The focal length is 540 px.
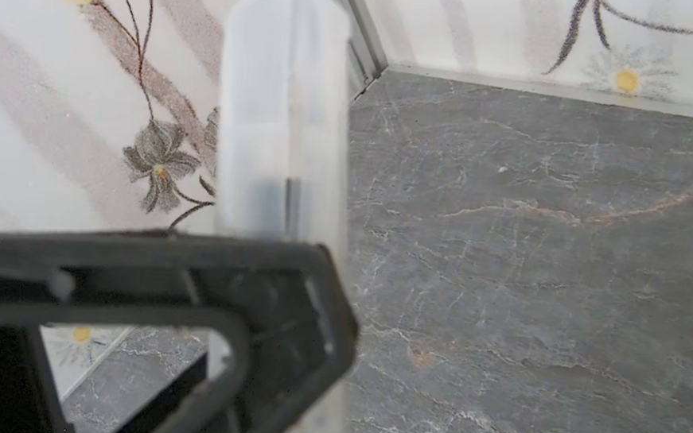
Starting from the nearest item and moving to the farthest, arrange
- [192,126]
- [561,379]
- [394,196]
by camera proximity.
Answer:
[561,379], [394,196], [192,126]

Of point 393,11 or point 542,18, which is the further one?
point 393,11

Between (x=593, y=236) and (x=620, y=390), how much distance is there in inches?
4.59

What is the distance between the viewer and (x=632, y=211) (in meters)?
0.436

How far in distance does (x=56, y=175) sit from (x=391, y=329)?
0.378 meters

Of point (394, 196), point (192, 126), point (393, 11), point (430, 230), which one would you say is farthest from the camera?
point (393, 11)

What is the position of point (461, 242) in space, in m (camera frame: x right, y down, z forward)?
(0.093, 0.020, 0.478)

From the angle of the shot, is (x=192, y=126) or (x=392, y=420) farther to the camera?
(x=192, y=126)

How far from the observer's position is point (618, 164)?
469 mm

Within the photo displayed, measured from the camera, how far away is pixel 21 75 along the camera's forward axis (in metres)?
0.485

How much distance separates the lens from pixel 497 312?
1.379 feet

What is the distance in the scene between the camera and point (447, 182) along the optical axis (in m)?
0.530

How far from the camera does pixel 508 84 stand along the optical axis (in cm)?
59.5

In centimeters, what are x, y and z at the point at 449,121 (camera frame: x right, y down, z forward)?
(10.3, -9.3, 58.8)

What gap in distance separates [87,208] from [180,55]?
7.59 inches

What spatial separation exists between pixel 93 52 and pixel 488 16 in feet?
1.352

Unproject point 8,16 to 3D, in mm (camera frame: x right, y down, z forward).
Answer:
(-320, -178, 464)

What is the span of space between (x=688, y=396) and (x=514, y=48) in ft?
1.198

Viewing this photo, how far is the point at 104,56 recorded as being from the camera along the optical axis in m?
0.531

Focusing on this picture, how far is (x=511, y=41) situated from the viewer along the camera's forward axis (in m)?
0.595

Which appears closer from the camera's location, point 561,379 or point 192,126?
point 561,379

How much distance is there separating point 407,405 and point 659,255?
0.195m

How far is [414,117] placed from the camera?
614mm
